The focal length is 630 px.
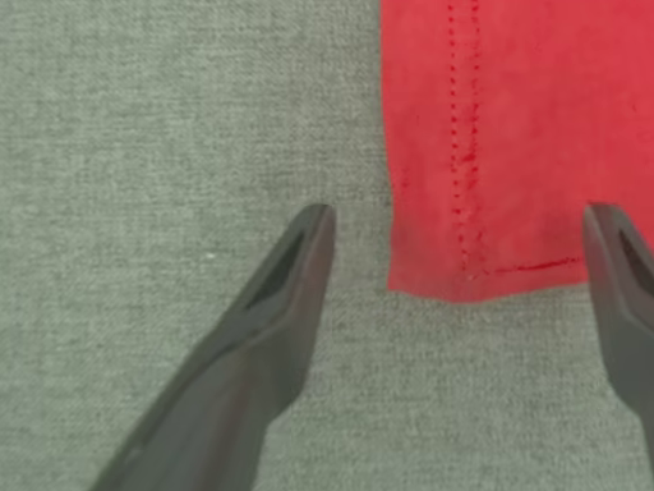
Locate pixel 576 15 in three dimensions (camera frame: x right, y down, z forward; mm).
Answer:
(47, -44, 109)

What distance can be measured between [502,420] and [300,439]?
3.9cm

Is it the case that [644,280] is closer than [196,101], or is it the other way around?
[644,280]

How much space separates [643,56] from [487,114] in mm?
33

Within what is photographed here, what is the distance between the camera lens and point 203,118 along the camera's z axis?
0.124 metres

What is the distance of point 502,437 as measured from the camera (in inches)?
4.83

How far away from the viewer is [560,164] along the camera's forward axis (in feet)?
0.361

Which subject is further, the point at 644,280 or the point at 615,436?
the point at 615,436

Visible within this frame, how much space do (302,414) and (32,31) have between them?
0.299 feet

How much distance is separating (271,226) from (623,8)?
81mm

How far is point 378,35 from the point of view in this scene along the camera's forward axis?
118mm

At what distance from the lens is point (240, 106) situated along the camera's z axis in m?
0.123

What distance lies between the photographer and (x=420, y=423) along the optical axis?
0.408ft

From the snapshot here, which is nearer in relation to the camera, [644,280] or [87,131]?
[644,280]

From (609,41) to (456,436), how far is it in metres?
0.082

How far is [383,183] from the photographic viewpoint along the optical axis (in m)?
0.119

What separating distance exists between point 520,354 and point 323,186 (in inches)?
1.96

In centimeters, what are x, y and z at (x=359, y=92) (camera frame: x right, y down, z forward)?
(0.6, -2.9, 11.9)

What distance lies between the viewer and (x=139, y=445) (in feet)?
0.234

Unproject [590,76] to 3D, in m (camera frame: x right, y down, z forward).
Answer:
(0.049, -0.032, 0.109)

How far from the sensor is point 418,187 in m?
0.115
